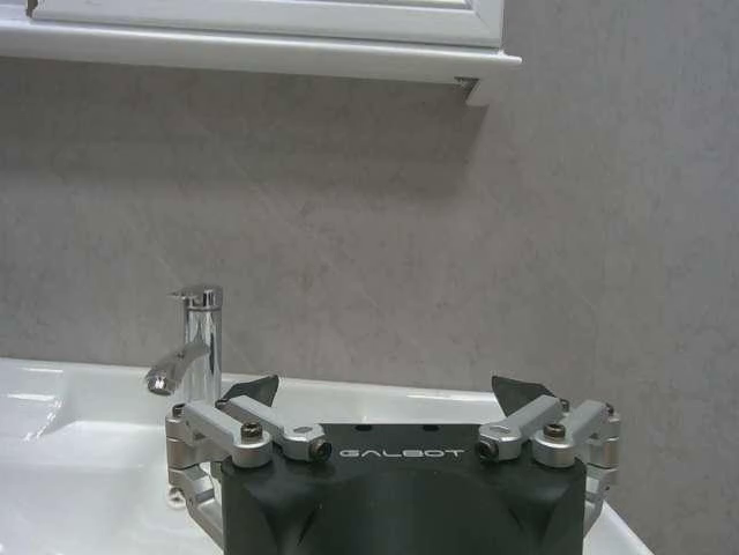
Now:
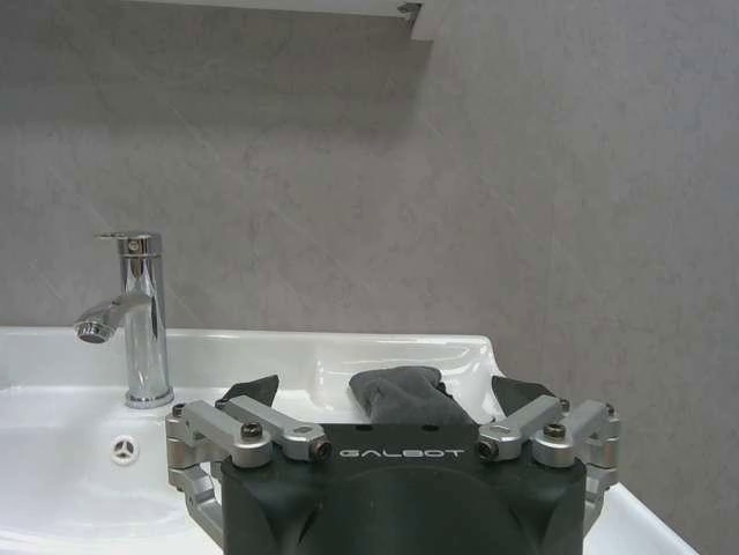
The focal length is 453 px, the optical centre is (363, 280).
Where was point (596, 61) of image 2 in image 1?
[651, 128]
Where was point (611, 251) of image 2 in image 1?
[663, 316]
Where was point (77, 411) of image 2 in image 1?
[136, 451]
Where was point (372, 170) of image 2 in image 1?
[423, 229]
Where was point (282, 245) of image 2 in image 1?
[333, 298]
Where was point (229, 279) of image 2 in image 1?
[281, 328]
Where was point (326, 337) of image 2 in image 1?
[372, 389]
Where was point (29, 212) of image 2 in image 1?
[103, 258]
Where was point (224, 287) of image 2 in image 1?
[276, 335]
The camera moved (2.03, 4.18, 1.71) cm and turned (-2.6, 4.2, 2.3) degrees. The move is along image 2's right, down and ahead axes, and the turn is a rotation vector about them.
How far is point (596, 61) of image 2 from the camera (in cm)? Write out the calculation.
Match in image 1: (651, 128)
Lens distortion: small
Corrected for the turn = (651, 128) rotated by (2.6, -4.2, -2.3) degrees = (604, 101)
Parallax in y = 101 - 61 = 40 px
Pixels from centre = 101 - 280 = -179 px
Depth = (focal length * move down - pixels from centre * move ahead) / parallax = (453 * 4.18 - (-179) * 1.71) / 40 = (1893.54 - (-306.09)) / 40 = 2199.63 / 40 = 55.0 cm
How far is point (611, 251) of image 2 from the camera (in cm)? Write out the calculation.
Match in image 1: (663, 316)
Lens distortion: small
Corrected for the turn = (663, 316) rotated by (2.6, -4.2, -2.3) degrees = (618, 283)
Parallax in y = 283 - 251 = 32 px
Pixels from centre = 283 - 280 = 3 px
Depth = (focal length * move down - pixels from centre * move ahead) / parallax = (453 * 4.18 - 3 * 1.71) / 32 = (1893.54 - 5.13) / 32 = 1888.41 / 32 = 59.0 cm
